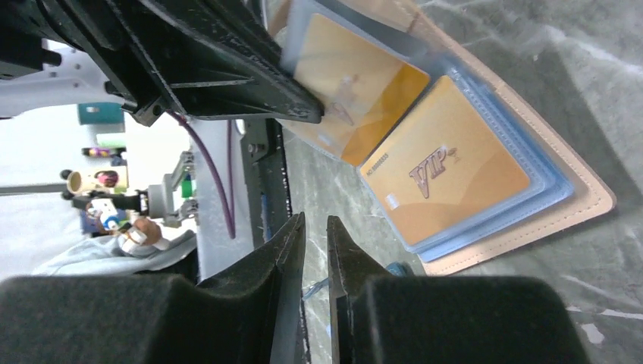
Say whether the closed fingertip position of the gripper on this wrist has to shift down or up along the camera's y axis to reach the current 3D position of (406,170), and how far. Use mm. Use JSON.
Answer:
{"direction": "up", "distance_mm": 24}

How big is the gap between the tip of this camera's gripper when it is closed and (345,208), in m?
0.120

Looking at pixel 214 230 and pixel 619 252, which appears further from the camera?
pixel 214 230

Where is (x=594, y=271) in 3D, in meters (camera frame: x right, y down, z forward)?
(0.103, 0.035, 0.126)

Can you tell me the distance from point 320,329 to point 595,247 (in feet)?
0.803

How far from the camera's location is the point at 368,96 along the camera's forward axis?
153 millimetres

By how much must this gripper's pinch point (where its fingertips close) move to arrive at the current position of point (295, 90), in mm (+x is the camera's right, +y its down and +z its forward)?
(-10, -62, 11)

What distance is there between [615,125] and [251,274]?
13.6cm

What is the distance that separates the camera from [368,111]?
0.159m

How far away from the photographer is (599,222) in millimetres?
124

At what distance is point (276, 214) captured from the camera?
1.276 feet

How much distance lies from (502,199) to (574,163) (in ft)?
0.093

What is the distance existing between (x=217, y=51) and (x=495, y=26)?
13.3 centimetres

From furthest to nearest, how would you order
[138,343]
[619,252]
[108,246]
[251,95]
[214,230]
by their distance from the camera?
[108,246]
[214,230]
[251,95]
[619,252]
[138,343]

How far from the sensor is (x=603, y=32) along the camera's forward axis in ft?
0.395

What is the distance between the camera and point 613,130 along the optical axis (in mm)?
119

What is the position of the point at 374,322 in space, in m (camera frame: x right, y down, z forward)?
(0.004, 0.013, 0.031)

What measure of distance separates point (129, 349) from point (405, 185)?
158 millimetres

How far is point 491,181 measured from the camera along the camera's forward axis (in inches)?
5.28

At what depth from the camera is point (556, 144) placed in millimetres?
125

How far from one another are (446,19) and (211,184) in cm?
56.3

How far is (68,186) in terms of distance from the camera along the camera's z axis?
2.184 m

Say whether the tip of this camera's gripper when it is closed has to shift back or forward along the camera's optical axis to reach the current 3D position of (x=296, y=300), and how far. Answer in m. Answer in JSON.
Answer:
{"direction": "back", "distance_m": 0.038}

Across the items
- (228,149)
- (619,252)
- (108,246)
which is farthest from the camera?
(108,246)

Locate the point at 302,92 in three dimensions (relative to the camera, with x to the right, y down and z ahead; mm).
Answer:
(-12, -43, 162)

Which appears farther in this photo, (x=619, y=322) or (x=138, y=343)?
(x=619, y=322)
